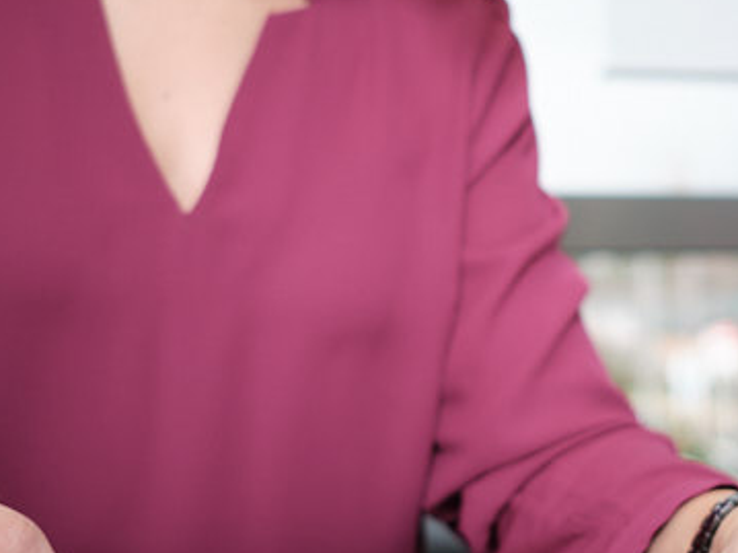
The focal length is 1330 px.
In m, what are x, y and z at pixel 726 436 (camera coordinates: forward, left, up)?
(2.35, -0.64, -0.29)

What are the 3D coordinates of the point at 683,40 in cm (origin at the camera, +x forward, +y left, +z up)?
(203, -49, 37)

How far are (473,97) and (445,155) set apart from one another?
0.07 metres

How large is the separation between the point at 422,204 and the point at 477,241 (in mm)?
63

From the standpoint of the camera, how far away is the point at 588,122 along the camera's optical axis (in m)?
2.19

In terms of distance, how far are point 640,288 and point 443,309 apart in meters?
1.25

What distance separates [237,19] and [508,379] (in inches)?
14.3

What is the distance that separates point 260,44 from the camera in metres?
1.06

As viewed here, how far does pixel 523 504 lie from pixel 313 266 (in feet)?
0.77

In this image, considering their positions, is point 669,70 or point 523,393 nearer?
point 523,393

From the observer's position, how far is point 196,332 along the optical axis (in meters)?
0.98

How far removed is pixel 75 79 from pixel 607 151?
1.37 m

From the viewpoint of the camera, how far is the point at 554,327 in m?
1.03

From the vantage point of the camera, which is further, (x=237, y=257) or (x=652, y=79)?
(x=652, y=79)

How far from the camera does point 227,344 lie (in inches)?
38.8

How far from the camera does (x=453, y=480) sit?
1.06 m

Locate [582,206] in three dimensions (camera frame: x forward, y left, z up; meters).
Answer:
(2.11, -0.34, 0.11)

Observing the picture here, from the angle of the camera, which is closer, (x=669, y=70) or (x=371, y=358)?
(x=371, y=358)

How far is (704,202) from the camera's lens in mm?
2169

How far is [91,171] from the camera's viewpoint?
3.13 ft

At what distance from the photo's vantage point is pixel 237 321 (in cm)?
99
